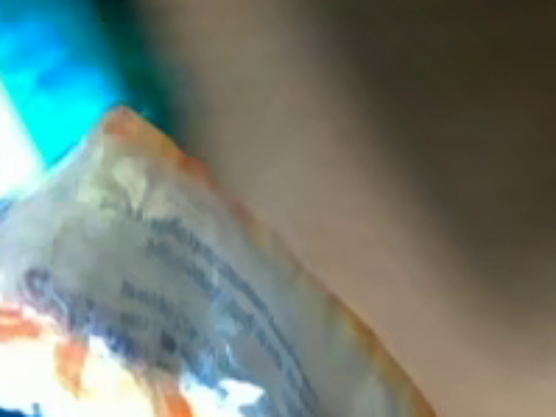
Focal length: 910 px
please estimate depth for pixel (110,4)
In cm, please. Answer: approximately 17 centimeters
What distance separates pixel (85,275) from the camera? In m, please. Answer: approximately 0.08 meters
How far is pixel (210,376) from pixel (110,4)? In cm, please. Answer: approximately 11 centimeters
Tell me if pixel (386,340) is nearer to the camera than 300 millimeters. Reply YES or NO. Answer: YES
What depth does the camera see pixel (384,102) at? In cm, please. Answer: approximately 13 centimeters
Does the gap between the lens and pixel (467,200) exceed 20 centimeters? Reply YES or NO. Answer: NO
